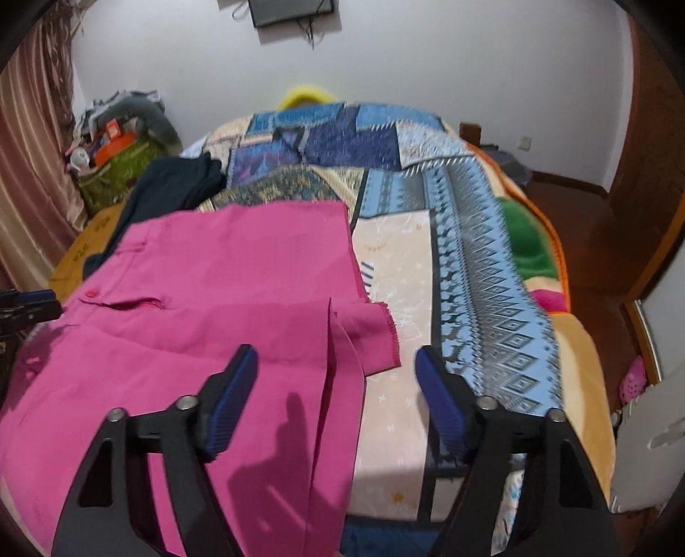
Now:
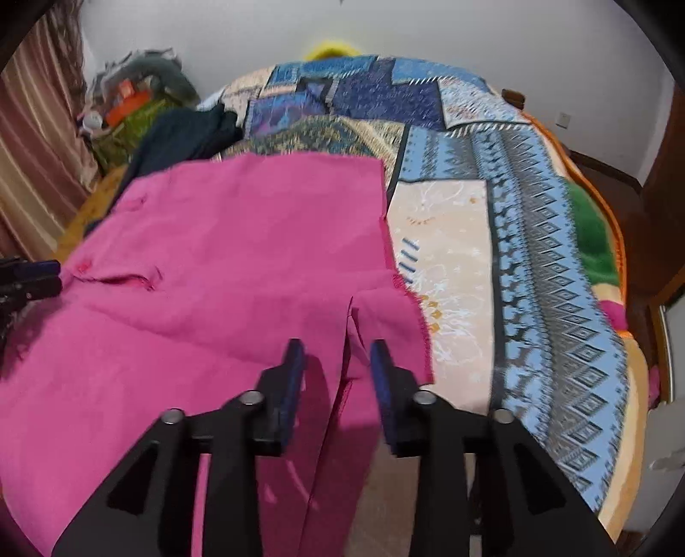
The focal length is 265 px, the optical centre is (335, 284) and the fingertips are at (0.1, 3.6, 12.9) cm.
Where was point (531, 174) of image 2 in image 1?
[471, 199]
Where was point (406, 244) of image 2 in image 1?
[363, 266]
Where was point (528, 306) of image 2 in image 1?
[462, 301]
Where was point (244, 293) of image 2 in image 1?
[238, 312]
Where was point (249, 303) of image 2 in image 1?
[243, 321]
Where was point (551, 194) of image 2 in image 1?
[486, 213]
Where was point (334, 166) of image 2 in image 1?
[307, 210]
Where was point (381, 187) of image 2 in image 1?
[345, 224]
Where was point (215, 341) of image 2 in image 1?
[215, 352]
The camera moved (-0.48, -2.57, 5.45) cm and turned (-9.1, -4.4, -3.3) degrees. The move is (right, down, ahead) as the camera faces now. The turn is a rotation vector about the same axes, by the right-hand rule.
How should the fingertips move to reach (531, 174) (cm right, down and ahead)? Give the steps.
In image 1: (471, 199)
Lens distortion: too large to triangulate
Depth by eye: about 19.8 cm
Right of the camera: about 20.1 cm
Down from the camera: about -11.2 cm
From the fingertips = (right, down, depth) - fingertips = (20.1, -11.2, 19.8) - (0.1, 3.6, 12.9) = (20.0, -14.8, 6.9) cm
If I closed now, would that point be between the fingertips? no
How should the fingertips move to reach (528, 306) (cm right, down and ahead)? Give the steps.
In image 1: (462, 301)
Lens distortion: too large to triangulate
Depth by eye: about 13.6 cm
Right of the camera: about 12.4 cm
Down from the camera: about 1.4 cm
From the fingertips = (right, down, depth) - fingertips = (12.4, 1.4, 13.6) - (0.1, 3.6, 12.9) = (12.3, -2.2, 0.7) cm
If I closed now, would that point be between the fingertips? no
